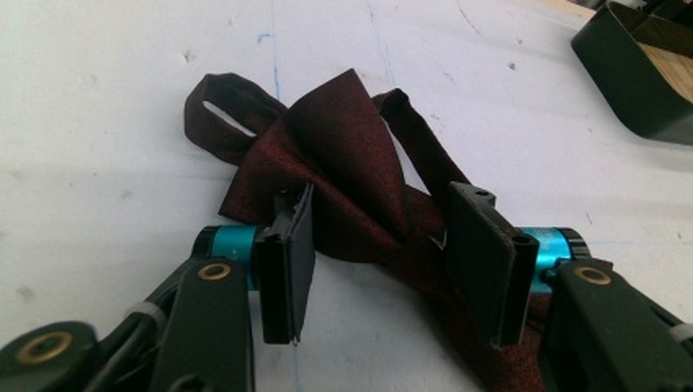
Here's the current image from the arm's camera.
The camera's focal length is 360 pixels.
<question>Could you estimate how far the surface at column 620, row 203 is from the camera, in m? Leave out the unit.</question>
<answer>0.183</answer>
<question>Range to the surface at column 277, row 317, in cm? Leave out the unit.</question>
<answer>7.0</answer>
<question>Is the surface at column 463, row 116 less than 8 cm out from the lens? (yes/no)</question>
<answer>No</answer>
